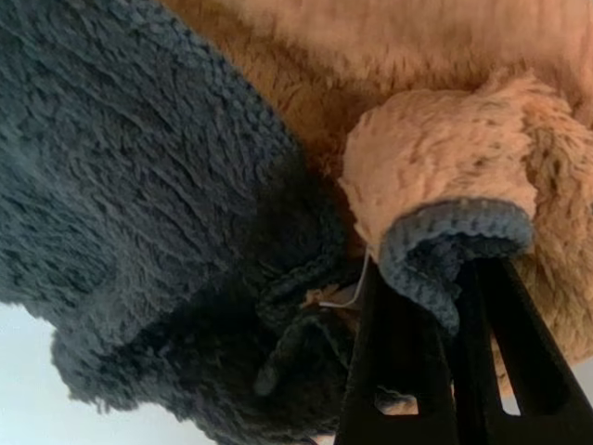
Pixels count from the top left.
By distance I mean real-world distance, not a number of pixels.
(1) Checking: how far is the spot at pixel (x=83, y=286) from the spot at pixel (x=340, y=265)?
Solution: 5.8 cm
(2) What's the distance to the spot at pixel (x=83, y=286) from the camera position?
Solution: 14.0 cm
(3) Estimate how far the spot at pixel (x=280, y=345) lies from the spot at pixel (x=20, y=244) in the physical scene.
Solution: 6.0 cm
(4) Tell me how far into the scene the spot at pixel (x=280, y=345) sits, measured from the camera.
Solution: 12.7 cm
